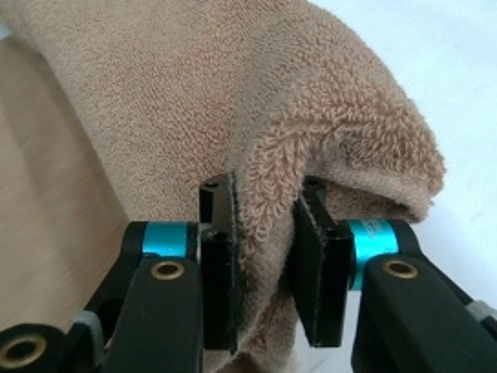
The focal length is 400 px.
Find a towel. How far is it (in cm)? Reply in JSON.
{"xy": [218, 77], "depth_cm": 16.7}
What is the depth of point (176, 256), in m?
0.079
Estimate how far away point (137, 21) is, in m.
0.197
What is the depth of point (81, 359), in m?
0.060
